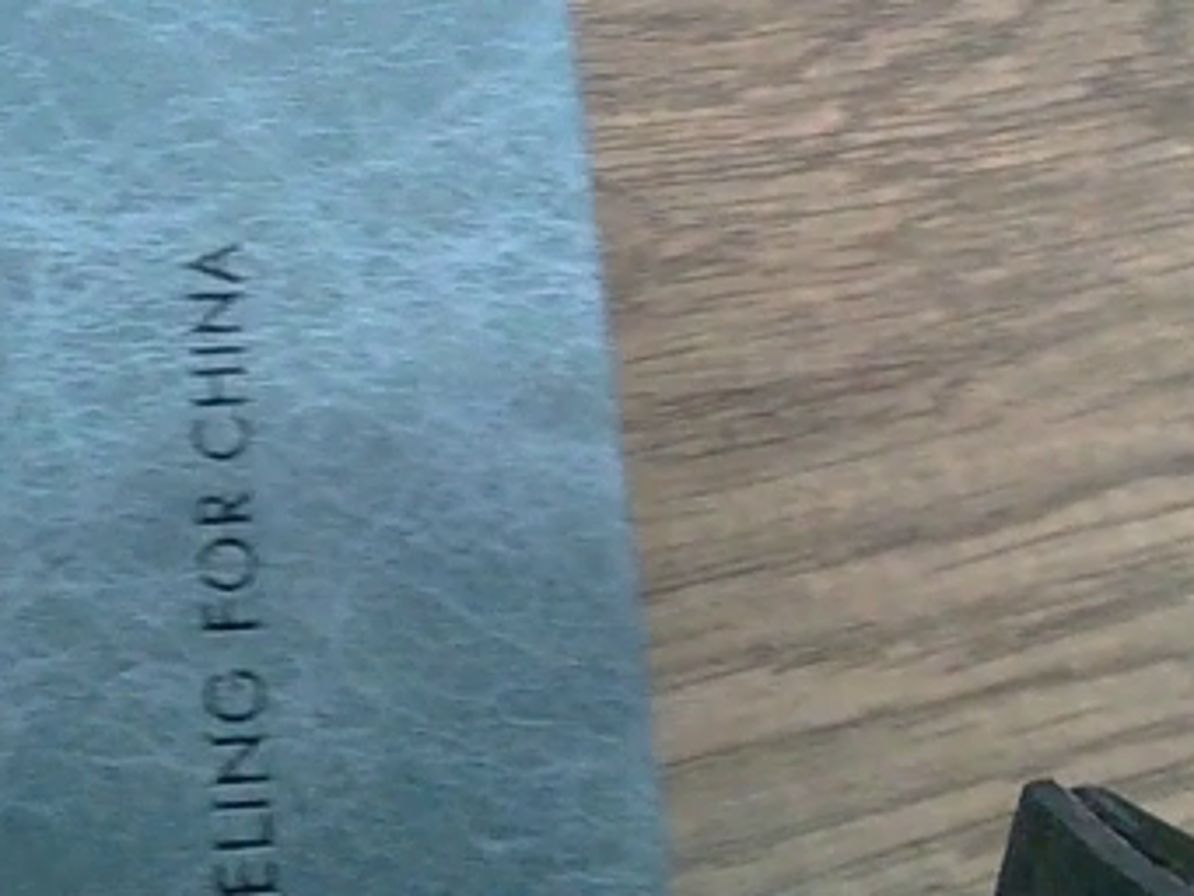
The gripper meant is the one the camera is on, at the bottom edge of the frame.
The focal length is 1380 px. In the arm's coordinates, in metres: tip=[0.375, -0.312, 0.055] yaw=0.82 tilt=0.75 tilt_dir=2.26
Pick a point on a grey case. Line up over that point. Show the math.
Grey case: at (232, 768)
Going straight down, the gripper lands at: (407, 870)
Offset right in the image ≈ -0.013 m
Offset up in the image ≈ 0.007 m
Image right, in the arm's axes = (cos(yaw), sin(yaw)) = (cos(0.82), sin(0.82)) = (0.682, 0.731)
Image up, in the arm's axes = (-sin(yaw), cos(yaw)) = (-0.731, 0.682)
Move = offset right × image right + offset up × image up = -0.013 × (0.682, 0.731) + 0.007 × (-0.731, 0.682) = (-0.014, -0.005) m
New position = tip + move = (0.375, -0.312) + (-0.014, -0.005) = (0.361, -0.317) m
Distance to move = √((-0.014)² + (-0.005)²) = 0.015 m
Lined up before moving (within 0.02 m)? 0.015 < 0.02, so yes
